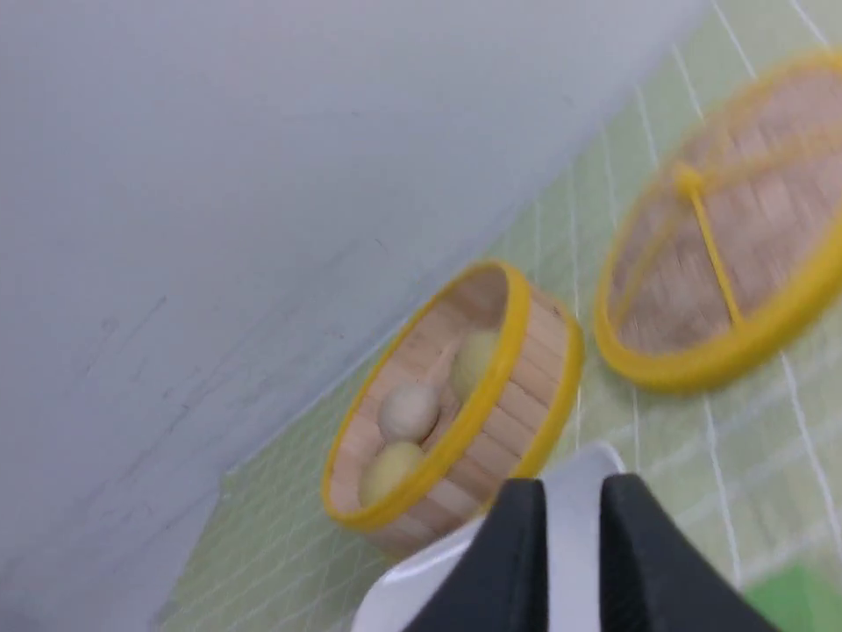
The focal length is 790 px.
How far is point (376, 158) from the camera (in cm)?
78.4
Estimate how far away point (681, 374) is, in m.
0.406
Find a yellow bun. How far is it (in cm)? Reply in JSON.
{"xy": [401, 455], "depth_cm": 55.2}
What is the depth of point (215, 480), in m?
0.992
